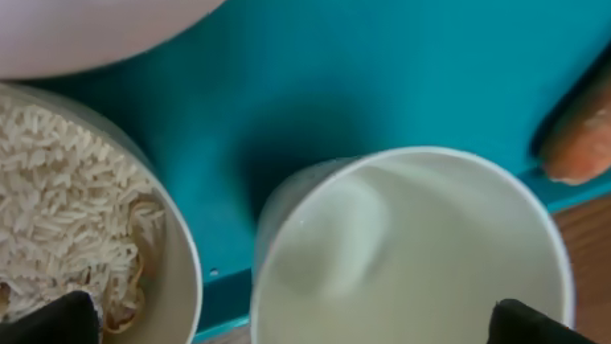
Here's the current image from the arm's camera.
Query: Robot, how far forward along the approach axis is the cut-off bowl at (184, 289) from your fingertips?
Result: about 1.4 inches
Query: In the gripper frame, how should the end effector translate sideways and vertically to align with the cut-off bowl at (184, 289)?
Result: 1.4 inches to the left and 1.0 inches down
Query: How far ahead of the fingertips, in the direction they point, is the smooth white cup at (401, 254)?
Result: about 2.6 inches
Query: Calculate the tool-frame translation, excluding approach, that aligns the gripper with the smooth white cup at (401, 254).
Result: 1.7 inches to the right and 1.4 inches down
